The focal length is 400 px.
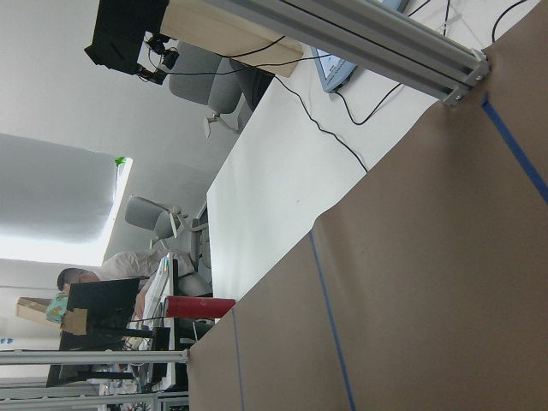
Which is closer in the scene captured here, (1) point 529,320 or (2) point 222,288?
(1) point 529,320

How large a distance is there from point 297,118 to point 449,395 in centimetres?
82.2

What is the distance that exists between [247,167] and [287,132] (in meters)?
0.270

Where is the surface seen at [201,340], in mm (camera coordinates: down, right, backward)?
(426, -230, -1239)

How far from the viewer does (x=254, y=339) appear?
928mm

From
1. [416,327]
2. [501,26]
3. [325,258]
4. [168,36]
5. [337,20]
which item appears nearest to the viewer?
[337,20]

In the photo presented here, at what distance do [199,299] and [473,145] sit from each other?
0.982m

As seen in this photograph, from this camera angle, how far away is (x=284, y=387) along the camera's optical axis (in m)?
0.787

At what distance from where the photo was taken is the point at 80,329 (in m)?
1.975

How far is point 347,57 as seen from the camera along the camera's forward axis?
0.435 m

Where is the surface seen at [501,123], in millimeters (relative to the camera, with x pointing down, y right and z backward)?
(-95, 266, -464)

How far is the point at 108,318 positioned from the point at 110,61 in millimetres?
1414

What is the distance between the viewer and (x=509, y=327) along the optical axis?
0.422 metres

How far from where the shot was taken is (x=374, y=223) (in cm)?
62.8

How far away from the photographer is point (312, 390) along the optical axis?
70.7 centimetres

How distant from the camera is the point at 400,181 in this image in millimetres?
593

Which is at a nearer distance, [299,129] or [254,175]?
[299,129]

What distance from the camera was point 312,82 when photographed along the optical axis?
1.080 metres

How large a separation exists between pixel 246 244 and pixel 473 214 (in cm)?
89.6

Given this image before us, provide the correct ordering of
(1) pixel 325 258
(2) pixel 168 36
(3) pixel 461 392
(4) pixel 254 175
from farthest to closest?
(4) pixel 254 175 → (2) pixel 168 36 → (1) pixel 325 258 → (3) pixel 461 392

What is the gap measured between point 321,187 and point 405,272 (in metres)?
0.433

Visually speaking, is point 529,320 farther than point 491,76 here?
No

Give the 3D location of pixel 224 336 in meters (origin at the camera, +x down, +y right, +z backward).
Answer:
(0.362, -0.138, -1.087)
